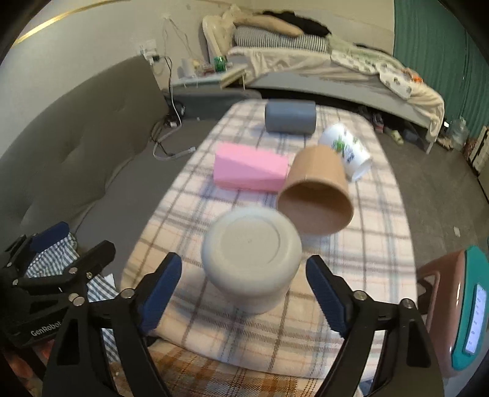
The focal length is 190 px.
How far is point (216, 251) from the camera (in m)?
0.12
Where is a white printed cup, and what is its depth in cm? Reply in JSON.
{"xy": [336, 137], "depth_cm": 25.8}
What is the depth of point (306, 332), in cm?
15.2
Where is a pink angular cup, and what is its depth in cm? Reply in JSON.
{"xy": [241, 167], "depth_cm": 24.0}
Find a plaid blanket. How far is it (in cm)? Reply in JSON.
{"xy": [291, 339], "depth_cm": 14.9}
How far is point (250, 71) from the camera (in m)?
1.24
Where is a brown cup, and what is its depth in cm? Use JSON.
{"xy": [313, 199], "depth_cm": 25.4}
